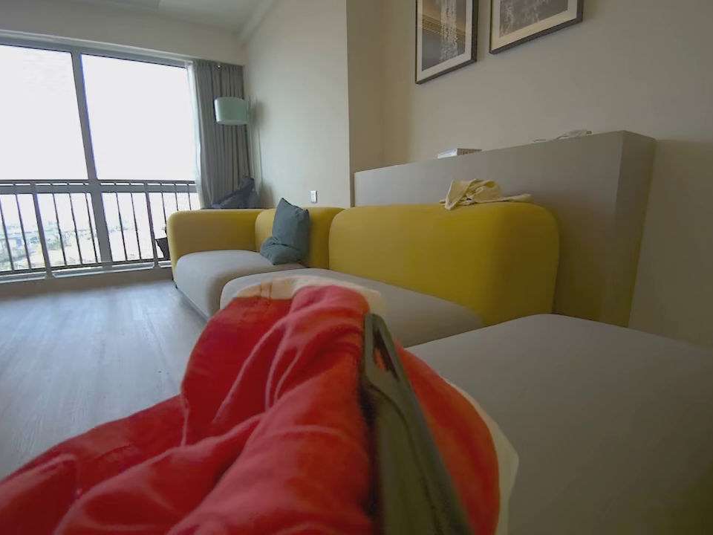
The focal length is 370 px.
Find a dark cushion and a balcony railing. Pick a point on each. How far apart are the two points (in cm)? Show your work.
Dark cushion: pixel (284, 250), depth ≈ 202.9 cm
Balcony railing: pixel (33, 225), depth ≈ 302.1 cm
Difference across the image ≈ 232.0 cm
Depth difference = 302.1 - 202.9 = 99.2 cm
Straight-line distance = √(difference across the image² + depth difference²) = √(232.0² + 99.2²) = 252.3 cm
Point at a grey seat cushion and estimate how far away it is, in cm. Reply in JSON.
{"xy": [426, 318], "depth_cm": 101.5}
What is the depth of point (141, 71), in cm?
331.7
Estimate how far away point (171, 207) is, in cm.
356.5
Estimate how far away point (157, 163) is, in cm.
346.2
